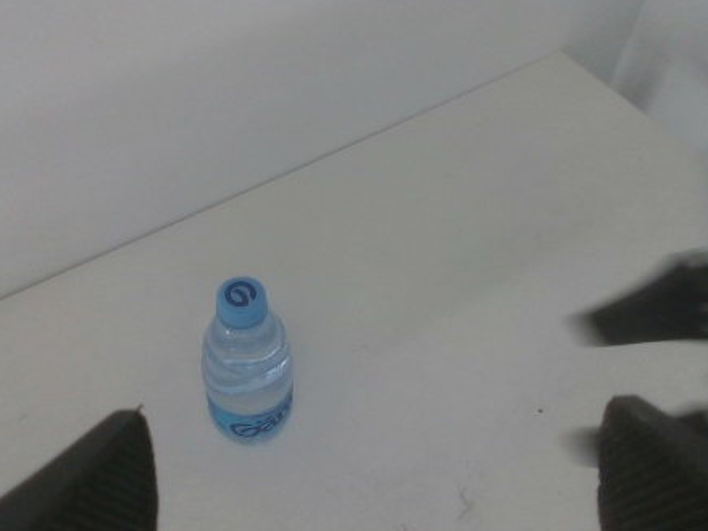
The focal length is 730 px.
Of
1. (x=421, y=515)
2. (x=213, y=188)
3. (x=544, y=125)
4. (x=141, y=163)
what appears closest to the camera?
(x=421, y=515)

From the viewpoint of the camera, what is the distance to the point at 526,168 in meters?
0.78

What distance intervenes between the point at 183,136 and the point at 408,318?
10.24 inches

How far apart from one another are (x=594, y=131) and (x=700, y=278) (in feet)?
1.62

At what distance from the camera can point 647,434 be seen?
0.334ft

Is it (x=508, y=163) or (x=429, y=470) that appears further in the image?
(x=508, y=163)

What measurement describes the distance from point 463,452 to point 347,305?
0.17 metres

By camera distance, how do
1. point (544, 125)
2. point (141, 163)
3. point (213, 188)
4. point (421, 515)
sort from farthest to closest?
point (544, 125)
point (213, 188)
point (141, 163)
point (421, 515)

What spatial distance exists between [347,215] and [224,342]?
0.30 m

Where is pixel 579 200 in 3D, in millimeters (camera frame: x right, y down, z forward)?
(232, -66, 755)

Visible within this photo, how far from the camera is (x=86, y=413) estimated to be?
23.41 inches

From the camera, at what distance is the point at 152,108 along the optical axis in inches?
23.98

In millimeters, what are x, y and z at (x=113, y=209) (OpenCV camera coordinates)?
(-218, -51, 664)

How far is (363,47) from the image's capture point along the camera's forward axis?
0.70 metres

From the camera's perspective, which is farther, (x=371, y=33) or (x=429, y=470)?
(x=371, y=33)

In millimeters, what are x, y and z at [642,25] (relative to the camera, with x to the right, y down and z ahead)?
(373, -311, 953)

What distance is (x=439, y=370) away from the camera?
0.63m

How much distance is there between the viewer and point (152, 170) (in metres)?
0.66

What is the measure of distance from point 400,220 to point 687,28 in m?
0.46

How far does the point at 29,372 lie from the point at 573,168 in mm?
567

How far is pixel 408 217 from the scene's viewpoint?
74.3 cm

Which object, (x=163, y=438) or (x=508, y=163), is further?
(x=508, y=163)

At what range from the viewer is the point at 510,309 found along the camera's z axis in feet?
2.21
